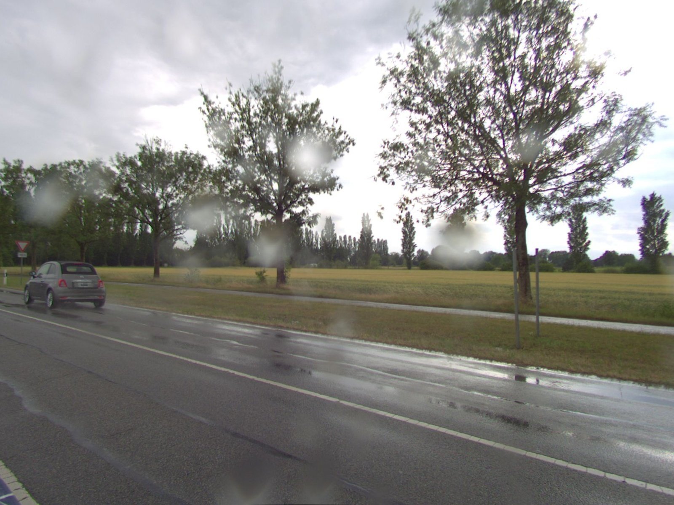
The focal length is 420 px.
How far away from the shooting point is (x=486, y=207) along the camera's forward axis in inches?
724

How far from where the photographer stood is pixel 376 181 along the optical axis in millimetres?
16887

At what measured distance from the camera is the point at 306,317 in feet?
41.8

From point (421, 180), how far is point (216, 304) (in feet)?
29.2

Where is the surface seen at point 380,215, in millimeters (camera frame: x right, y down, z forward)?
(1797, -1504, 17827)

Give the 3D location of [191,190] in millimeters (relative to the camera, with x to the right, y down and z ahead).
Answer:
(-11811, -4860, 33329)

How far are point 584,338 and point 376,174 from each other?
9.62m

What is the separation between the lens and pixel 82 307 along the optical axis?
11424 millimetres

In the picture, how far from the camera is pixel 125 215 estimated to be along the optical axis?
34294 millimetres

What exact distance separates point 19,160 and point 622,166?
57.7 metres

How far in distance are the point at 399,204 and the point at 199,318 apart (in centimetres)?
968

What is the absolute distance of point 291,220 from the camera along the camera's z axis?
23.2m

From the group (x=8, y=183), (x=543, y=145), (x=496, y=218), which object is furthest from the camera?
(x=8, y=183)

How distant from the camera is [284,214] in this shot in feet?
82.0

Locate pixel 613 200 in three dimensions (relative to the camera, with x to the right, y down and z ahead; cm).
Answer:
(852, -158, 1373)

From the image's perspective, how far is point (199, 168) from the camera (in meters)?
30.5

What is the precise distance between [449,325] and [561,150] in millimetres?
7936

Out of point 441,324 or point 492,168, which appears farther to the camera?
point 492,168

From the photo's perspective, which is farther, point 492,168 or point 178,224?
point 178,224

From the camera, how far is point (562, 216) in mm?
16787

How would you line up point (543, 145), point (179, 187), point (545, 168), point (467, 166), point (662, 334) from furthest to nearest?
point (179, 187) → point (545, 168) → point (467, 166) → point (543, 145) → point (662, 334)

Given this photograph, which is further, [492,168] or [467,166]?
[492,168]

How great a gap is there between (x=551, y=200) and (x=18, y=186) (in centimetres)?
5385
